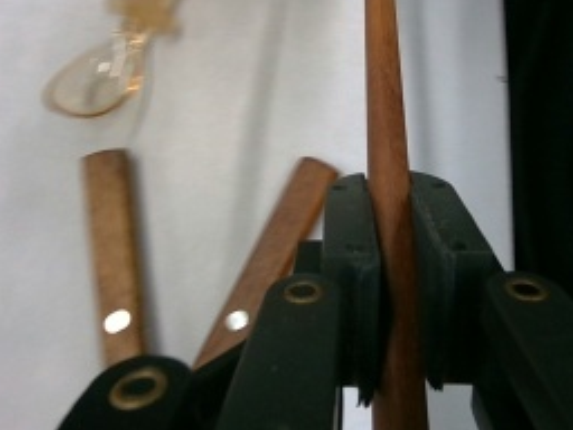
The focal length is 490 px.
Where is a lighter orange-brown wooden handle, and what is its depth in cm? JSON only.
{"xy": [108, 178], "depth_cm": 17.0}
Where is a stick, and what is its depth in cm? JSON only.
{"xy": [399, 408], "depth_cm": 7.5}
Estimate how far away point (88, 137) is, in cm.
18.5
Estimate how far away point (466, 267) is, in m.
0.074
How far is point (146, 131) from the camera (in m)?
0.186
